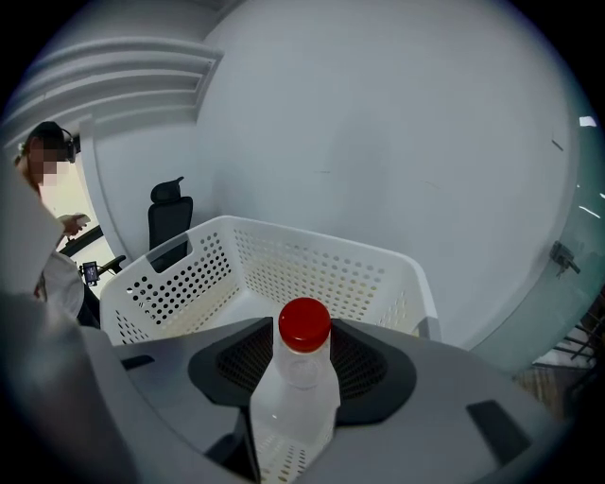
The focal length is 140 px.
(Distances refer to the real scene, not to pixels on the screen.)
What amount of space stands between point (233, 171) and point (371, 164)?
893 millimetres

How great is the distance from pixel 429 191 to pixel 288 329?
2.133 feet

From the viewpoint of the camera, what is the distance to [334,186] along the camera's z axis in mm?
615

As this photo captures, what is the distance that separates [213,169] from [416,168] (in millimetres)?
1382

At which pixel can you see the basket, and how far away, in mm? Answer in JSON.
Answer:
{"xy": [317, 272], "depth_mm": 231}

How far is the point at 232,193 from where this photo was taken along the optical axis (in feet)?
3.35

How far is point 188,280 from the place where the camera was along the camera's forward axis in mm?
229

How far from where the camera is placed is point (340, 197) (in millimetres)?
622

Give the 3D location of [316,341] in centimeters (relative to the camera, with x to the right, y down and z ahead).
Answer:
(1.0, 5.9, 7.9)

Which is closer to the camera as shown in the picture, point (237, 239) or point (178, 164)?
point (237, 239)

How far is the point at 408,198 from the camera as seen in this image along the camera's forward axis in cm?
47.0

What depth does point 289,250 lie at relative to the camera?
0.774 feet

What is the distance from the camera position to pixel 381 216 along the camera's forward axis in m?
0.56

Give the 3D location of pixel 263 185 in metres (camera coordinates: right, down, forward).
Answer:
(-0.232, -0.376, 0.828)

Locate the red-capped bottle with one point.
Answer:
(293, 405)

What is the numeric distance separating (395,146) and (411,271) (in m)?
0.54

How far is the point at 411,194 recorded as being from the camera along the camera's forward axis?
1.501 ft

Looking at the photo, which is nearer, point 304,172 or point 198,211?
point 304,172

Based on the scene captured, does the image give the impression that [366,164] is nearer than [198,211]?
Yes
